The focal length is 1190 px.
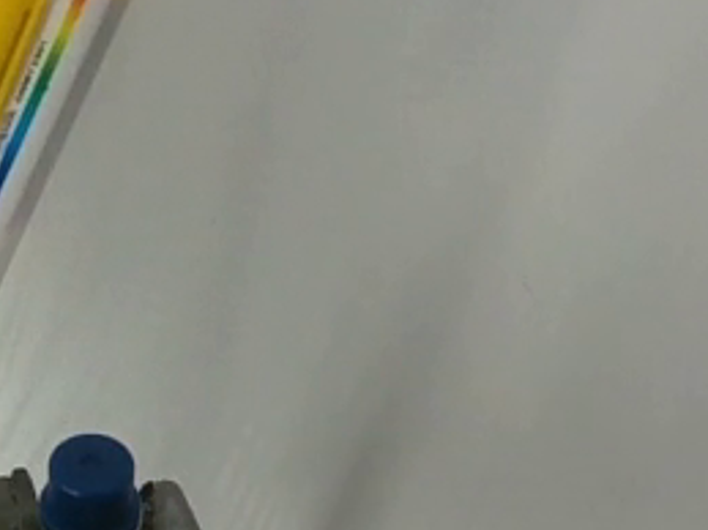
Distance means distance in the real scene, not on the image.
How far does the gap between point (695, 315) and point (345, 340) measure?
0.066 metres

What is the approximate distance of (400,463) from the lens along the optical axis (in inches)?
9.40

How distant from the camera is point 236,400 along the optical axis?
0.238 metres

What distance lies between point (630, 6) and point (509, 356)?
72mm

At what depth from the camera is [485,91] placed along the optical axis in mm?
247

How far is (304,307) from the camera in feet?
0.790

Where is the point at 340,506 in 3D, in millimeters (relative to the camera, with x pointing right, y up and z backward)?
(-3, -48, -237)

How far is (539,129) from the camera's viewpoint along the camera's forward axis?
24.6 centimetres

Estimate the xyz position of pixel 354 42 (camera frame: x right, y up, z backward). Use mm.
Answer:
(-1, 44, -246)

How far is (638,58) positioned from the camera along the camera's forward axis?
9.79 inches

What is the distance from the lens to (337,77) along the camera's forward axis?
246 millimetres

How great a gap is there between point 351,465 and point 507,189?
0.204ft

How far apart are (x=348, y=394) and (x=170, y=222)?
0.164 ft

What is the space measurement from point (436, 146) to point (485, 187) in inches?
0.50

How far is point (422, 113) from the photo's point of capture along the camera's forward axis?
0.246 meters

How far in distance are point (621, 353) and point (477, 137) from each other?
0.166ft

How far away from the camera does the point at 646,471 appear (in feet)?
0.791

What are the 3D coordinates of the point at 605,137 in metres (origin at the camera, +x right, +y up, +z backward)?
(0.047, 0.024, -0.247)
